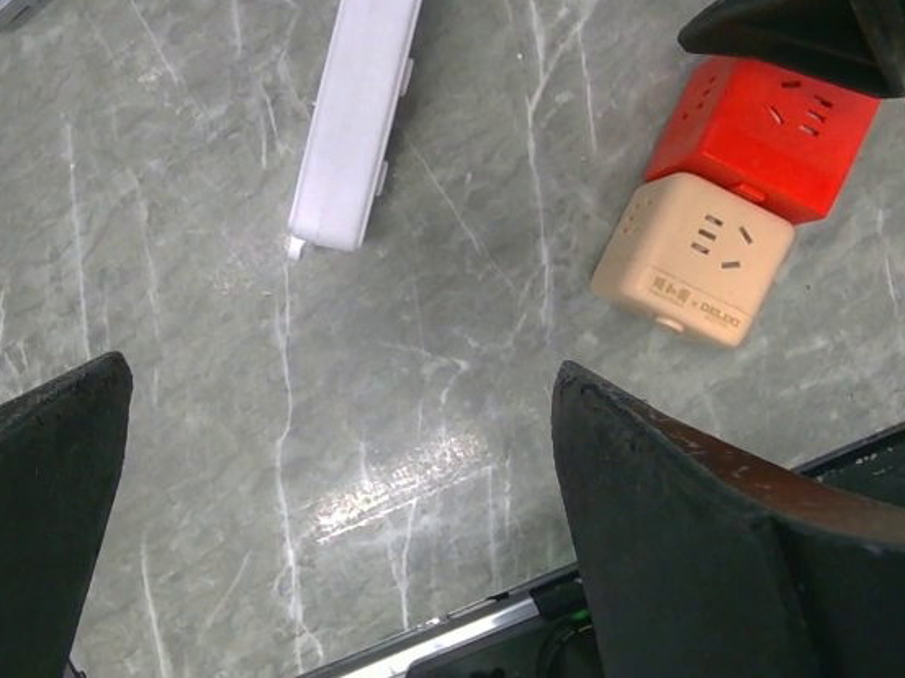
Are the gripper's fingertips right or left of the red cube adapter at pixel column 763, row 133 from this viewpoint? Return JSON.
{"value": "left"}

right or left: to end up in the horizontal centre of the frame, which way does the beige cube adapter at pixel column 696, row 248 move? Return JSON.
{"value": "left"}

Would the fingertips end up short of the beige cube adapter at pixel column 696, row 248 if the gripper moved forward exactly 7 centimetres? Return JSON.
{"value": true}

